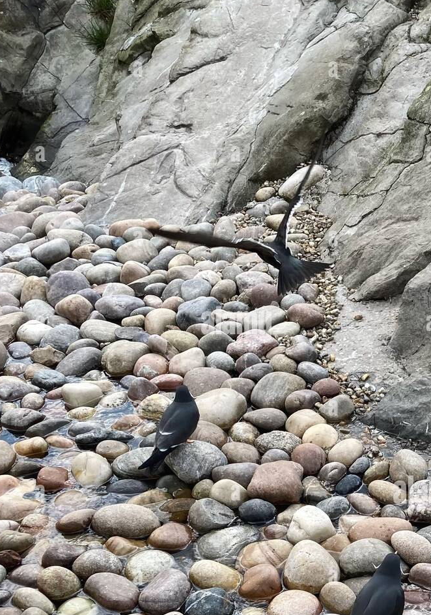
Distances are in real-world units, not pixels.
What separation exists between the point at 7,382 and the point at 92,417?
0.62 m

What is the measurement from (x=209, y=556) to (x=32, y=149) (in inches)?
269

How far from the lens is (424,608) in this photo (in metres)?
2.87

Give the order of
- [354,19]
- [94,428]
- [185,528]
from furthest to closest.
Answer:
[354,19] → [94,428] → [185,528]

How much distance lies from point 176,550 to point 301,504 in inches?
24.0

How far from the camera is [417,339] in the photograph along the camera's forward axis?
417 cm

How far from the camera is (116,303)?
17.2 feet

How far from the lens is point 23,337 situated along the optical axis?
5115 millimetres

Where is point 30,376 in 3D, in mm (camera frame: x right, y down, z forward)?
(-1096, 408, 4703)

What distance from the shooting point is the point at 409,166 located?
5.09 meters

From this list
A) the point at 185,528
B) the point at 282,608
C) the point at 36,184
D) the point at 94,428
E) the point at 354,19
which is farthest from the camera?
the point at 36,184

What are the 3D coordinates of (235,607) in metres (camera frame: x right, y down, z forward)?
(0.07, 1.14, 2.94)

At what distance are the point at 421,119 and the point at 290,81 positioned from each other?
5.83ft

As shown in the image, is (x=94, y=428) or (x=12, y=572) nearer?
(x=12, y=572)

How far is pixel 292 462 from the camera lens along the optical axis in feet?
11.8

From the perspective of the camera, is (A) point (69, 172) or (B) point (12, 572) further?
(A) point (69, 172)

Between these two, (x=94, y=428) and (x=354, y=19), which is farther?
(x=354, y=19)

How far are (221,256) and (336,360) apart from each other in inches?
68.3

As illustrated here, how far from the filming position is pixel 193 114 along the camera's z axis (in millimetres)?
7268

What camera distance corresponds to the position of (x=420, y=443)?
375 cm

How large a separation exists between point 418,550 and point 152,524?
112cm

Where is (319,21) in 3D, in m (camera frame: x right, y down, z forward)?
(0.91, -2.48, 7.02)

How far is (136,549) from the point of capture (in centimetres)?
328
